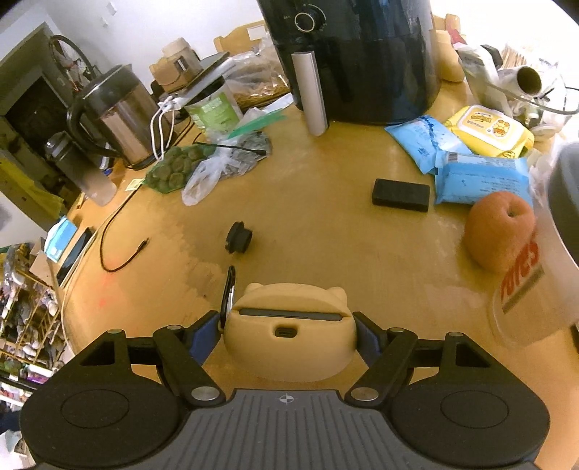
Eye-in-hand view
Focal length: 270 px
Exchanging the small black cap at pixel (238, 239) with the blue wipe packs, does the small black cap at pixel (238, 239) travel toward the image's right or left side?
right
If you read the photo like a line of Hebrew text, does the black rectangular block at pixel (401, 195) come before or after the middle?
before
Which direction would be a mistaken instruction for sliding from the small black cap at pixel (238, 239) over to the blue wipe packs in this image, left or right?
left
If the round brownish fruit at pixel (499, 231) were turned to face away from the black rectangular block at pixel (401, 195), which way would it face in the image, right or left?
right
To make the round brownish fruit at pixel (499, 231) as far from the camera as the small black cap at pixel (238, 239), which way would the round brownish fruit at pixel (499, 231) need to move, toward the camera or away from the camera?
away from the camera
